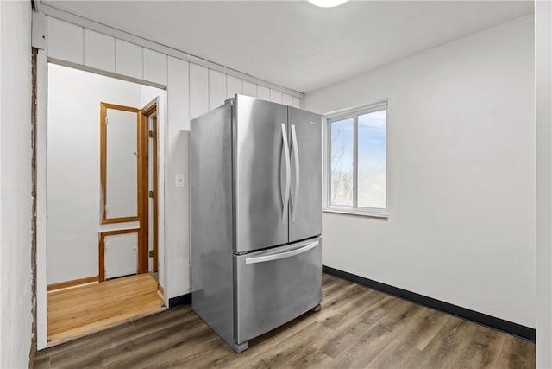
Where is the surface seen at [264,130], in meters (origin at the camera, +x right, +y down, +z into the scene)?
(-0.09, -0.40, 2.02)

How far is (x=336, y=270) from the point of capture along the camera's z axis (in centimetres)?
332

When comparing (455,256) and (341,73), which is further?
(341,73)

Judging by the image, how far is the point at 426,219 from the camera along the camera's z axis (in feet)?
8.25

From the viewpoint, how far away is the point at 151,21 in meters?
2.03

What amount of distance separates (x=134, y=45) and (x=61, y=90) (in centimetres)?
137

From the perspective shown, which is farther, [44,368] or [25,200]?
[44,368]

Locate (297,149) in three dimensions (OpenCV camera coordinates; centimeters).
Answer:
(18, -29, 224)

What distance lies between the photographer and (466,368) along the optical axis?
1.71 metres

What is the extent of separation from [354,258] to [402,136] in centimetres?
146

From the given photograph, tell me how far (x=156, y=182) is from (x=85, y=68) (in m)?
1.42

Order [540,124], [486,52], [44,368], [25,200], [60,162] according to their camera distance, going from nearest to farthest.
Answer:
[540,124] < [25,200] < [44,368] < [486,52] < [60,162]

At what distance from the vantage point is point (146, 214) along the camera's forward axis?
11.4 ft

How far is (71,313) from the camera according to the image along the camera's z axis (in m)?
2.39

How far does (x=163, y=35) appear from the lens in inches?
87.6

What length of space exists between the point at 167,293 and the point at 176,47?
2.24 metres

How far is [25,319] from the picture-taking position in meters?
1.32

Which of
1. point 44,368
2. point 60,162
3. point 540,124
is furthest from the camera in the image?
point 60,162

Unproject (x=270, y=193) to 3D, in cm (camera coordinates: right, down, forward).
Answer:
(-4, 7, 205)

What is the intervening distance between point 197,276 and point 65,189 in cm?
187

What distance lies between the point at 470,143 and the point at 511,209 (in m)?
0.59

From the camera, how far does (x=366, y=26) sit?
2098 mm

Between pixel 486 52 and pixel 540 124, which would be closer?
pixel 540 124
